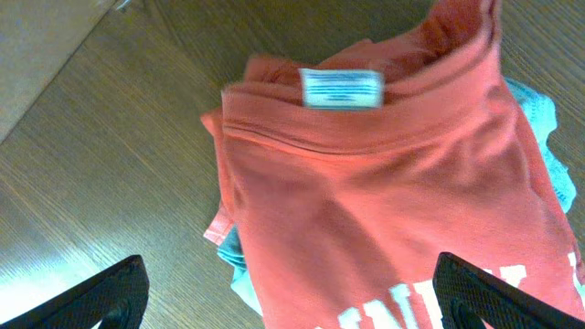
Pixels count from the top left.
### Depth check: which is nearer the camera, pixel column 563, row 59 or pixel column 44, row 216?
pixel column 563, row 59

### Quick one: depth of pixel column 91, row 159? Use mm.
269 millimetres

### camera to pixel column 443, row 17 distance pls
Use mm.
199 millimetres

